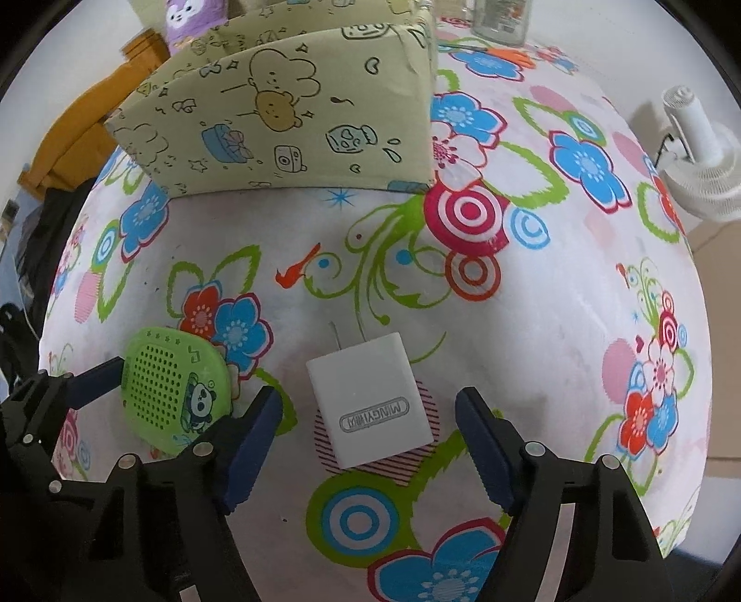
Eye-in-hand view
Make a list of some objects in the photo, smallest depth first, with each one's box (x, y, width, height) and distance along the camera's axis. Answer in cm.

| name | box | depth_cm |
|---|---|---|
| white square box | [307, 332, 126, 137] | 10.4 |
| green round speaker | [121, 327, 111, 128] | 13.0 |

